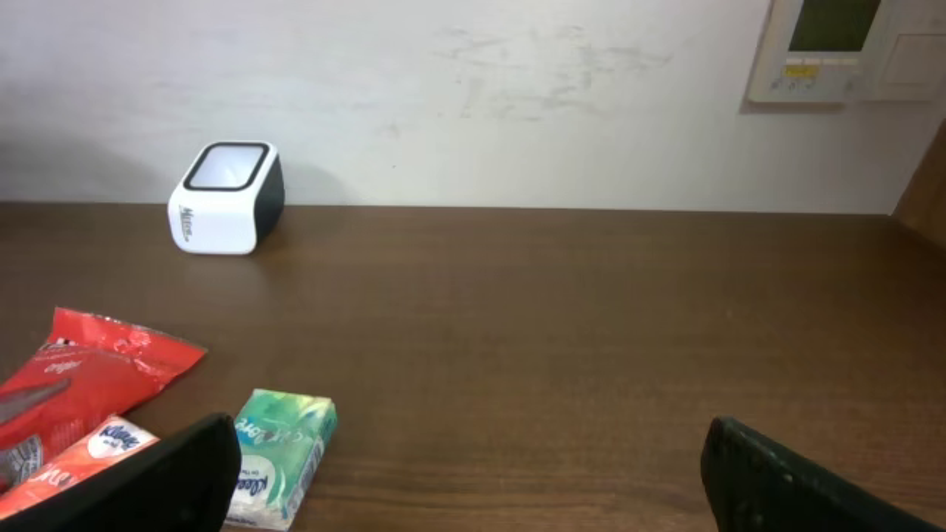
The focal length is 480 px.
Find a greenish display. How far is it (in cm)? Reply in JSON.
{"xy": [832, 28], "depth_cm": 53.2}
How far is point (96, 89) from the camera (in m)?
0.56
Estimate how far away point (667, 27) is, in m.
0.53
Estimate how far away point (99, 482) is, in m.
0.07
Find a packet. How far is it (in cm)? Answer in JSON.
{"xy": [107, 362], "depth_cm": 31.8}
